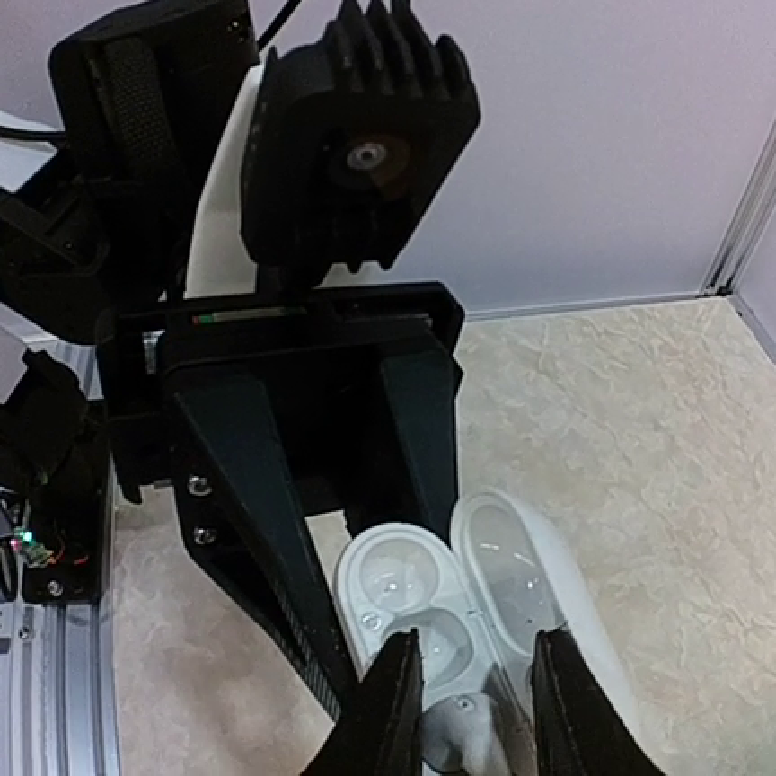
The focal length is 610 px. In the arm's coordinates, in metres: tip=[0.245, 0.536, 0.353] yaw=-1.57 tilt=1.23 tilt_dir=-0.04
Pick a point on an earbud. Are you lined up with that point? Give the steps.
Earbud: pixel (464, 731)
Spot straight below the gripper: (473, 665)
Offset right in the image ≈ -0.001 m
Offset up in the image ≈ -0.012 m
Image right, in the arm's axes = (cos(yaw), sin(yaw)) = (cos(-1.57), sin(-1.57)) = (0.001, -1.000)
Image up, in the arm's axes = (-sin(yaw), cos(yaw)) = (1.000, 0.001)
Move = offset right × image right + offset up × image up = -0.001 × (0.001, -1.000) + (-0.012) × (1.000, 0.001) = (-0.012, 0.001) m
New position = tip + move = (0.245, 0.536) + (-0.012, 0.001) = (0.233, 0.537) m
Length of the move = √((-0.012)² + 0.001²) = 0.012 m
Lined up (within 0.02 m)? 0.012 < 0.02, so yes
